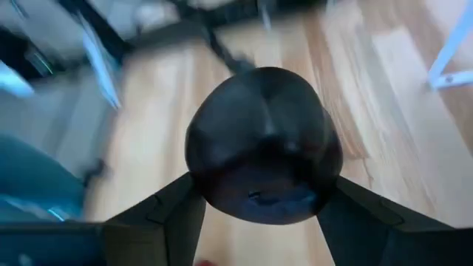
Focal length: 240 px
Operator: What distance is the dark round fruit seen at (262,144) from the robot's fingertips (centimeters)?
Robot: Approximately 4.4 cm.
